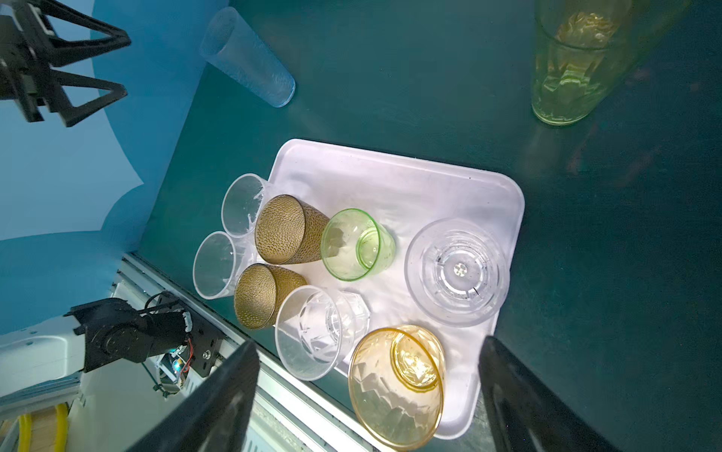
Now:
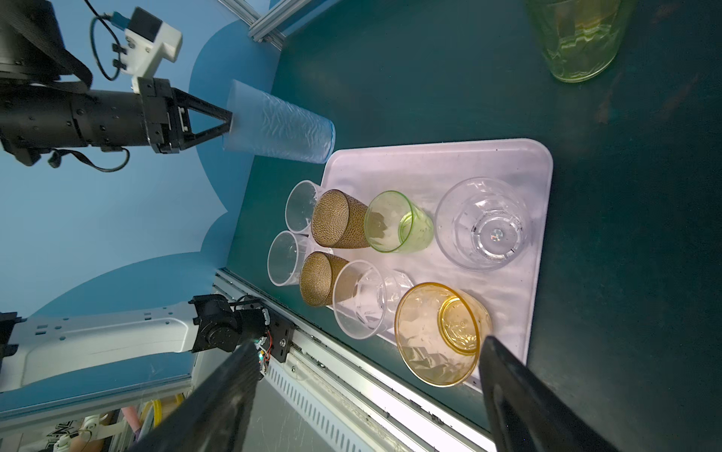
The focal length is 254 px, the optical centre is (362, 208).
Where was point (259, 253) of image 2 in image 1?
[184, 242]
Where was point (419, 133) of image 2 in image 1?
[390, 140]
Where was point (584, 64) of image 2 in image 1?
[568, 110]
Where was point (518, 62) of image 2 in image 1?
[501, 88]
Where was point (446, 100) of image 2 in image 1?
[423, 110]
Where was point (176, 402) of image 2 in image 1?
[55, 413]
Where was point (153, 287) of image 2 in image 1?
[22, 273]
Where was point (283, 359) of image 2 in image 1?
[206, 374]
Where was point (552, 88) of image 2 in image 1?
[530, 125]
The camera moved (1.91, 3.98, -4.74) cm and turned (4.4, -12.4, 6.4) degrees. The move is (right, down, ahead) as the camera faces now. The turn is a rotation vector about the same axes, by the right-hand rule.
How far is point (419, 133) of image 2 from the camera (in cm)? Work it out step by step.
Match in image 1: (390, 140)
Lens distortion: small
Without the rotation = (390, 140) rotated by (-4.4, 12.4, -6.4) degrees = (440, 152)
Disparity in x = 440 - 419 = 21 px
Pixels from centre = 440 - 362 = 78 px
Depth = (focal length · move right - pixels from centre · move ahead) / disparity = (254 · 1.91 - 78 · (-4.74)) / 21 = (485.14 - (-369.72)) / 21 = 854.86 / 21 = 40.7 cm
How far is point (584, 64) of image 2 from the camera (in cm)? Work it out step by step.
Match in image 1: (568, 110)
Lens distortion: small, but non-square pixels can throw off triangulation
Estimated depth ≈ 25.9 cm
